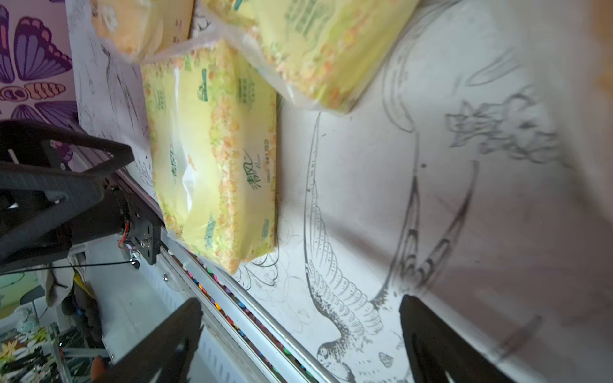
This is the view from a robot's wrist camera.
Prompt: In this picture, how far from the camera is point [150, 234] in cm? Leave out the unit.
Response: 27.5

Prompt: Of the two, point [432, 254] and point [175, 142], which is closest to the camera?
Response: point [432, 254]

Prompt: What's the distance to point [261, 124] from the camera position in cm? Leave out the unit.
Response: 13.5

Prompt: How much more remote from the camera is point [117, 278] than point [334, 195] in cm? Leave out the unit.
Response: 29.6

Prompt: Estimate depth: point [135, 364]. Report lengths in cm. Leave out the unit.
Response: 6.2

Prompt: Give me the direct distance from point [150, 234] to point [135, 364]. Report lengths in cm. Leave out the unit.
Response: 25.8

